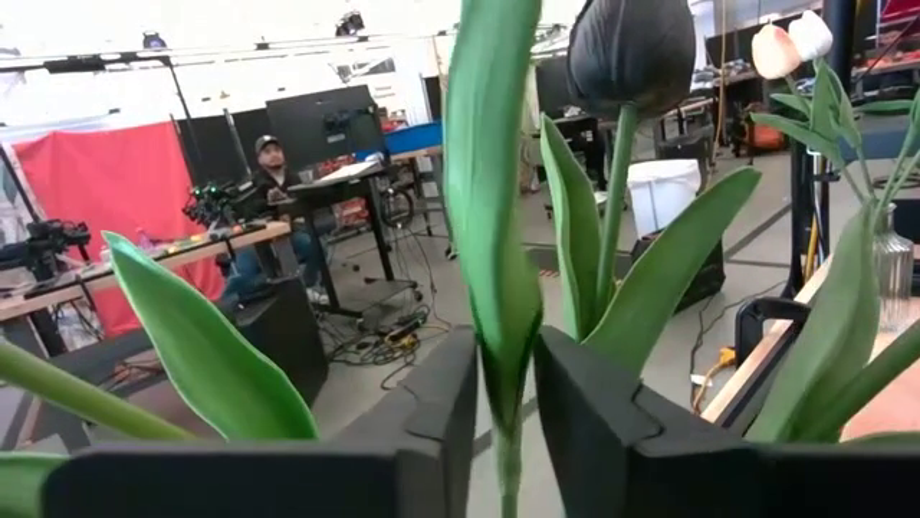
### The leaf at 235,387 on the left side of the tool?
yes

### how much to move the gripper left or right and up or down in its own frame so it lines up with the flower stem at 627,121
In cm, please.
3.6 centimeters to the right, 4.8 centimeters up

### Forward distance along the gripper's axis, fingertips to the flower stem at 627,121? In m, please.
0.042 meters

